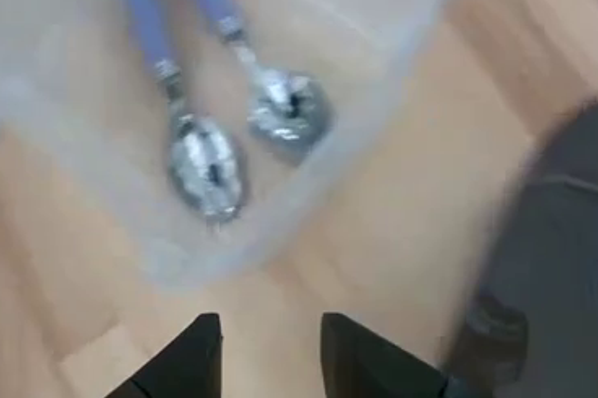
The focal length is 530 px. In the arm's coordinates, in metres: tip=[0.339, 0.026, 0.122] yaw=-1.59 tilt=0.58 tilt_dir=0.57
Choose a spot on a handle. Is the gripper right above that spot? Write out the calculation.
Handle: at (140, 2)
Spot straight below the gripper: (358, 316)
Gap right in the image ≈ -0.107 m
Gap up in the image ≈ 0.164 m
Image right, in the arm's axes = (cos(yaw), sin(yaw)) = (cos(-1.59), sin(-1.59)) = (-0.019, -1.000)
Image up, in the arm's axes = (-sin(yaw), cos(yaw)) = (1.000, -0.019)
Move = gap right × image right + gap up × image up = -0.107 × (-0.019, -1.000) + 0.164 × (1.000, -0.019) = (0.166, 0.104) m
Goal = tip + move = (0.339, 0.026) + (0.166, 0.104) = (0.505, 0.130) m
Length of the move = √(0.166² + 0.104²) = 0.196 m
Lined up (within 0.02 m)? 0.196 ≥ 0.02, so no
